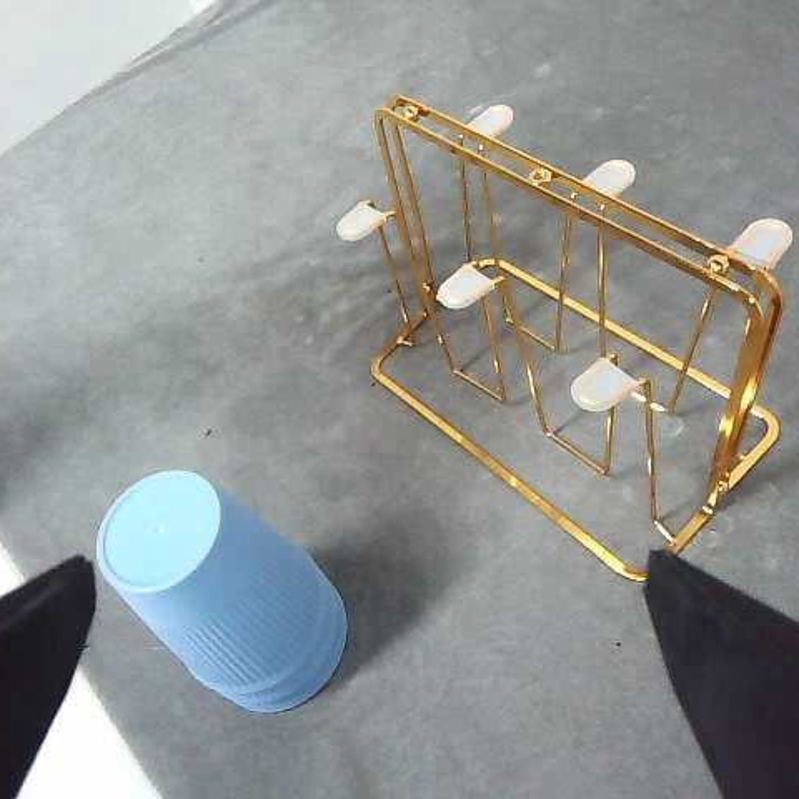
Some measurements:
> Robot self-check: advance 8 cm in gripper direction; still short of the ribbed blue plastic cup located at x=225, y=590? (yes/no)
yes
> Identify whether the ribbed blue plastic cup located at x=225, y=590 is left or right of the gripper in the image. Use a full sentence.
Relative to my fingers, the ribbed blue plastic cup located at x=225, y=590 is on my left.
